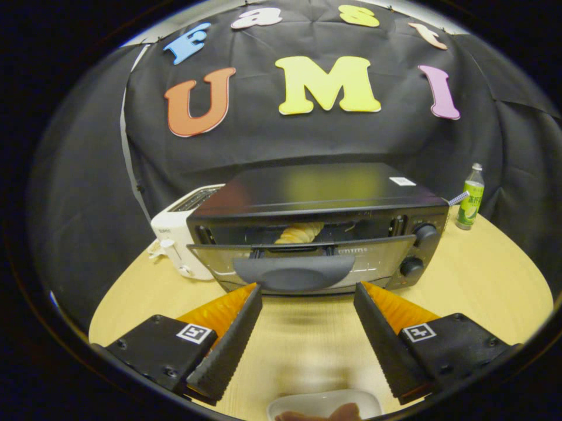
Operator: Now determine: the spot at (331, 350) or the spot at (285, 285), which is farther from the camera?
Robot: The spot at (331, 350)
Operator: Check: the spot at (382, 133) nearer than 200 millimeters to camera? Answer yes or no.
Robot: No
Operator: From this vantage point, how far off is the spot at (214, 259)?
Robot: Around 172 millimeters
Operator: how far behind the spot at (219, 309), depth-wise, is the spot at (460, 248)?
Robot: Around 170 millimeters
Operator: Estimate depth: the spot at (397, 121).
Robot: Around 484 millimeters
